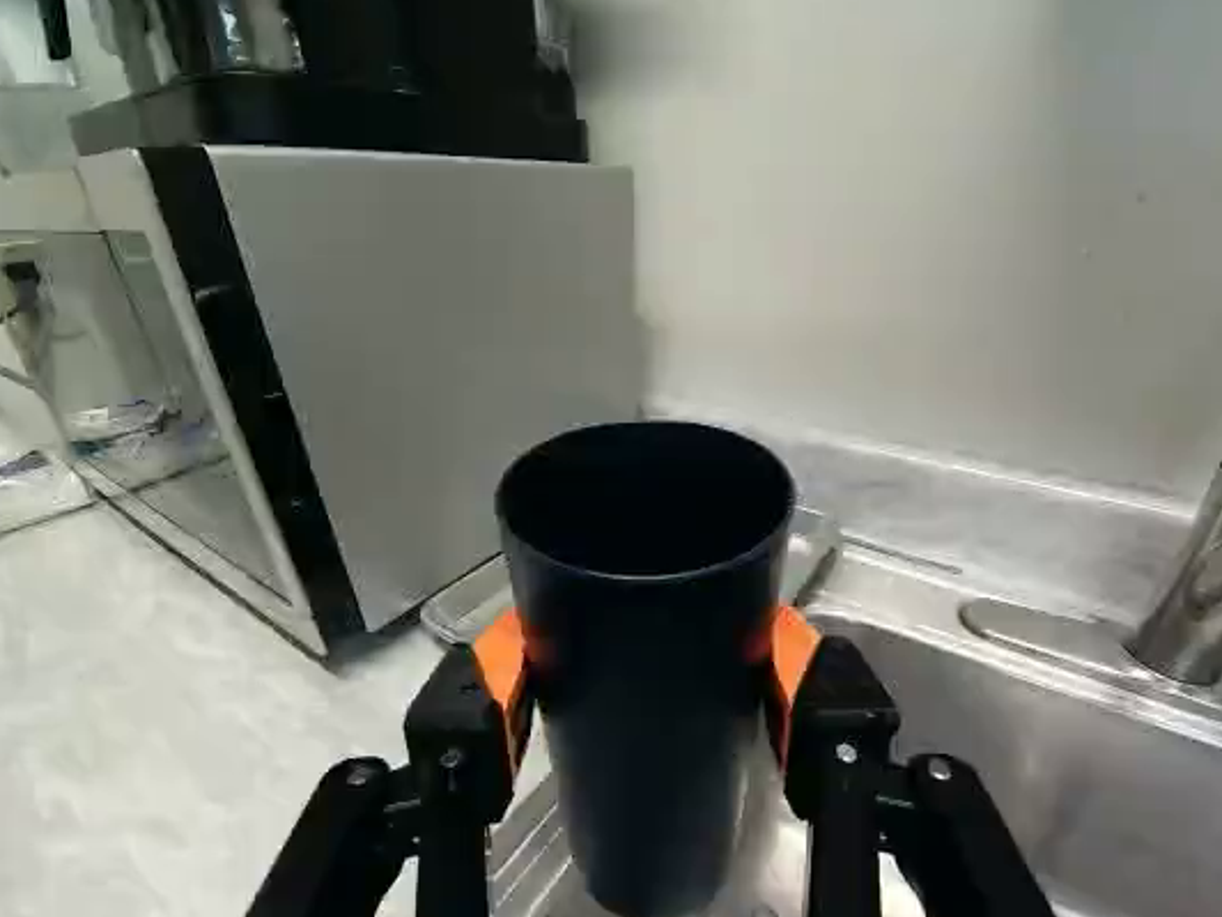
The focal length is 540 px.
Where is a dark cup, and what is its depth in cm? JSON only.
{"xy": [646, 532], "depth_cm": 18.8}
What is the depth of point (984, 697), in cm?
40.1
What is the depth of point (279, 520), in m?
0.313
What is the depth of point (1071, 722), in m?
0.374
